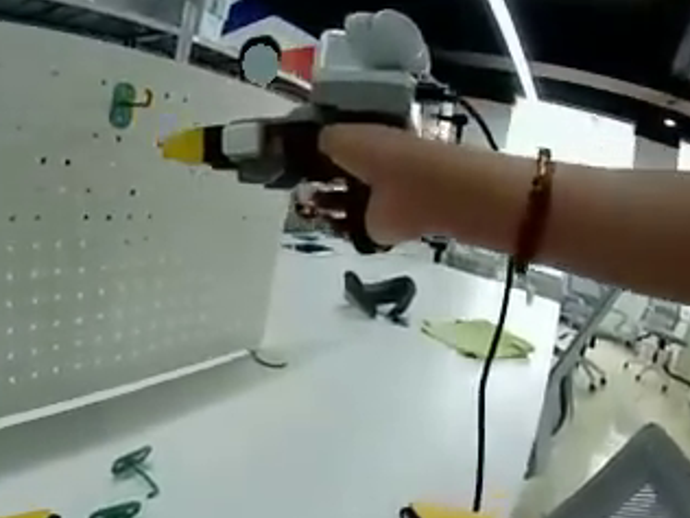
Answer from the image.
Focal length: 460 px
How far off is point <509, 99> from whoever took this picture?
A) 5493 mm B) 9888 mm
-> A) 5493 mm
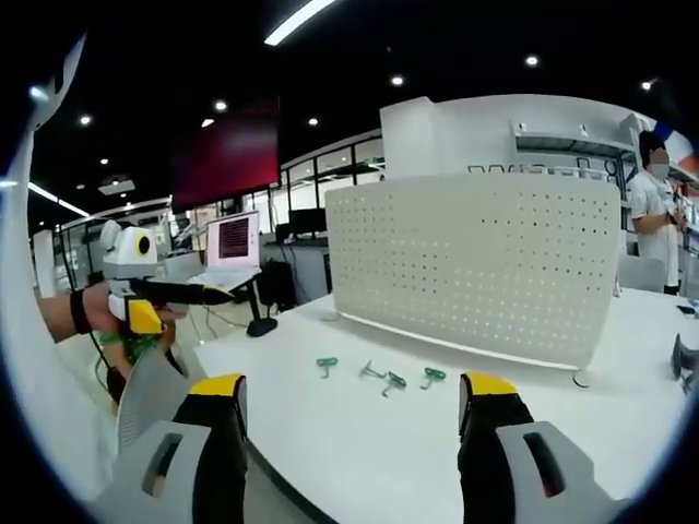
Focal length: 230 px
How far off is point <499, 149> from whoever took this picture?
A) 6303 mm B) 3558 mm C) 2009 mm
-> C) 2009 mm
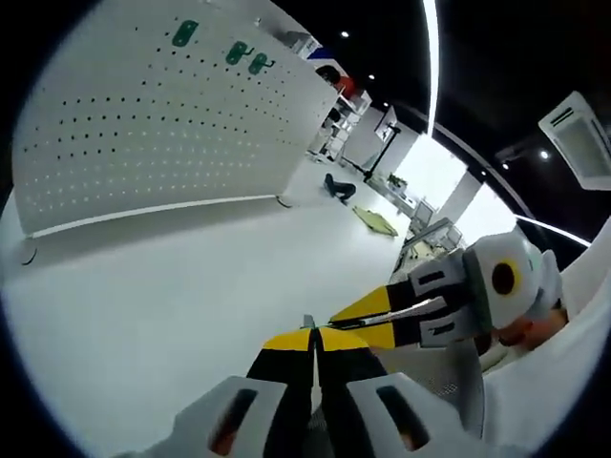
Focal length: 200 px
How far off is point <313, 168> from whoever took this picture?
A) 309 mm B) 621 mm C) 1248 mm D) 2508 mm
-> C) 1248 mm
